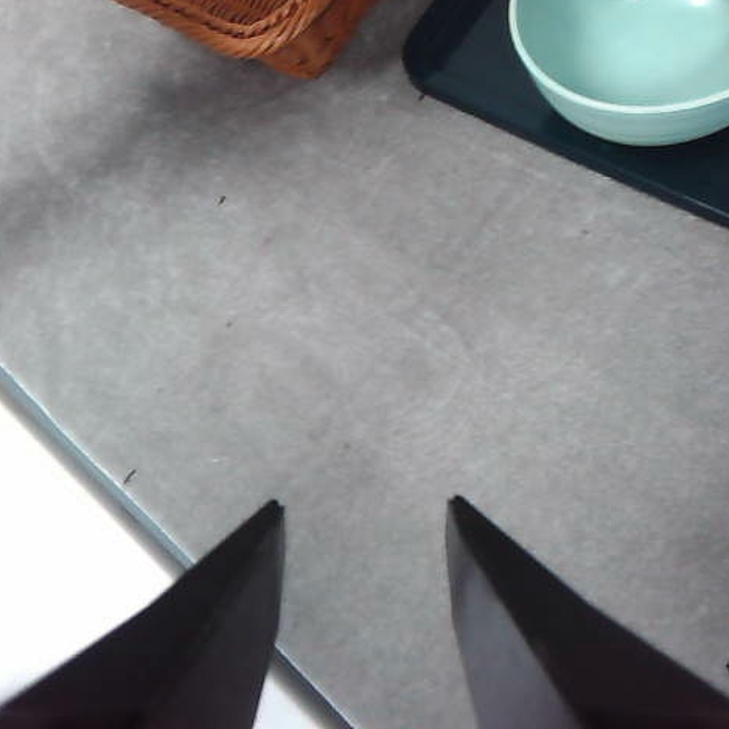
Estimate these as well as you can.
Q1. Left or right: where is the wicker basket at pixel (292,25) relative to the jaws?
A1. Left

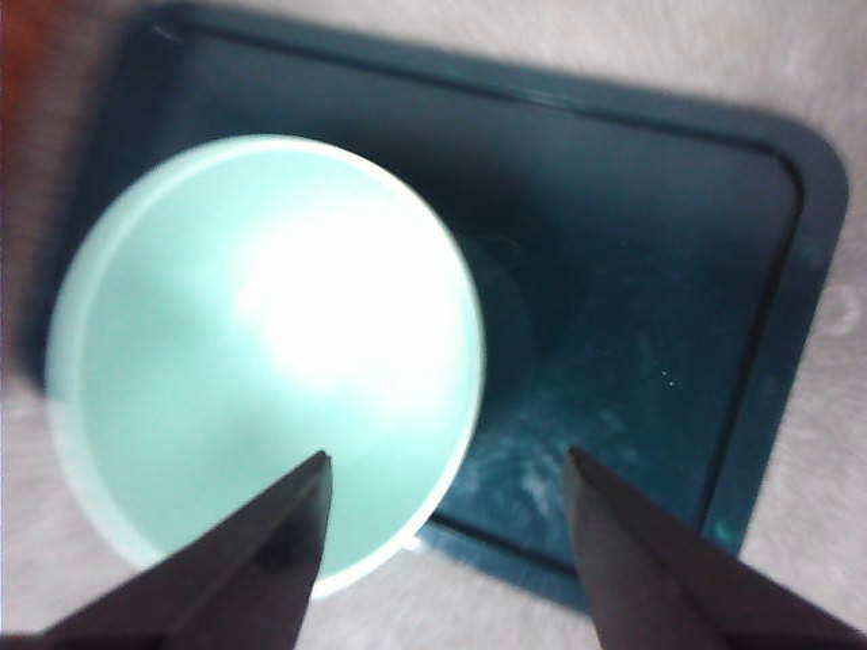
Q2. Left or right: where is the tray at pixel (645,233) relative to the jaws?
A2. Right

